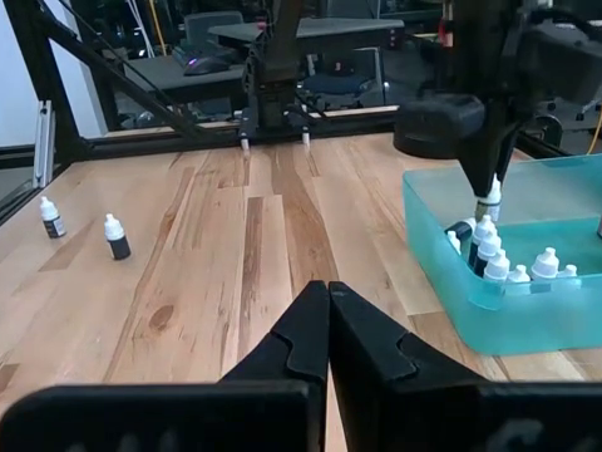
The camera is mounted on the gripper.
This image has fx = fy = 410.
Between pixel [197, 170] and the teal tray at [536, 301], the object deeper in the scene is pixel [197, 170].
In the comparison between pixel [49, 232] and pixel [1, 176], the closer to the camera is pixel [49, 232].
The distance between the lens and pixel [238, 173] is 614 mm.
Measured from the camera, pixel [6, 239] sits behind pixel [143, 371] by 193 mm.
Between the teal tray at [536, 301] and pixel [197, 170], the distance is 516 mm.
